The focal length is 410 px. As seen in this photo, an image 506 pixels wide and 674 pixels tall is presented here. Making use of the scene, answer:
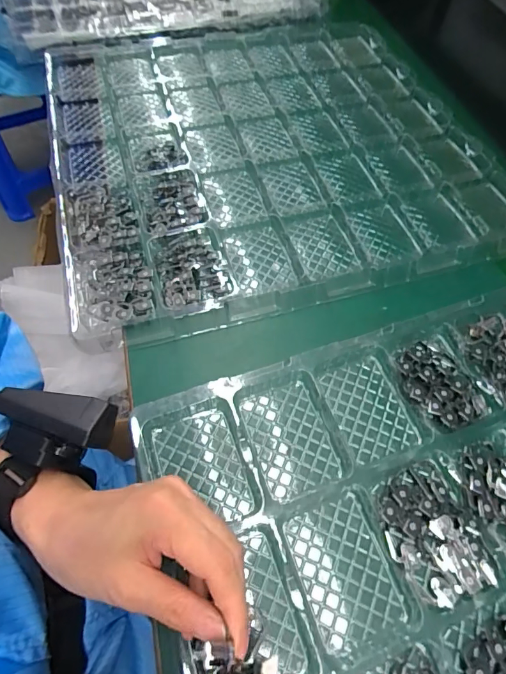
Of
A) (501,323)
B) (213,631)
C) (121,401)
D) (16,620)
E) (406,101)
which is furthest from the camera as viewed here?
(121,401)

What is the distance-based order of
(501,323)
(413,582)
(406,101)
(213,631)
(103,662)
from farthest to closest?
(406,101), (501,323), (103,662), (413,582), (213,631)

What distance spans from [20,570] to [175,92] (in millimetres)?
568

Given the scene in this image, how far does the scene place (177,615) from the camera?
0.691 ft

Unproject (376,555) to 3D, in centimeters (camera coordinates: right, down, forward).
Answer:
(8.6, 15.1, 28.7)

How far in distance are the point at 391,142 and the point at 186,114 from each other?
273 millimetres

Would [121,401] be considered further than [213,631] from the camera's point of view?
Yes

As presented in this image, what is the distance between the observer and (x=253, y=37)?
619mm

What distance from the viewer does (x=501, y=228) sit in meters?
0.444

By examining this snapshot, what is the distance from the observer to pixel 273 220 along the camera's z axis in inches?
17.19

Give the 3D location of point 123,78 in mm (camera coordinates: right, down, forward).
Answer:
(-179, -361, 554)

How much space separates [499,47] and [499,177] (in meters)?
1.222

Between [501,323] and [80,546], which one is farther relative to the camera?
[501,323]

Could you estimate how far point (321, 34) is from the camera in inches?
24.40

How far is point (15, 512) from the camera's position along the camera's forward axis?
0.797 ft

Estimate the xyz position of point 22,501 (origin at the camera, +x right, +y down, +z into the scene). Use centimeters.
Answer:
(-13.3, 9.5, 24.6)

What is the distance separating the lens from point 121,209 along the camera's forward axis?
0.431 meters

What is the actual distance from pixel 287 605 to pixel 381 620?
0.202 ft

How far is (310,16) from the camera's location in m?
0.669

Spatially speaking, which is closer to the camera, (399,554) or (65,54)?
(399,554)

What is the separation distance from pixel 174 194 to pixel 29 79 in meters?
0.800

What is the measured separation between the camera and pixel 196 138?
0.509 metres

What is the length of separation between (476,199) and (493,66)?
50.83 inches
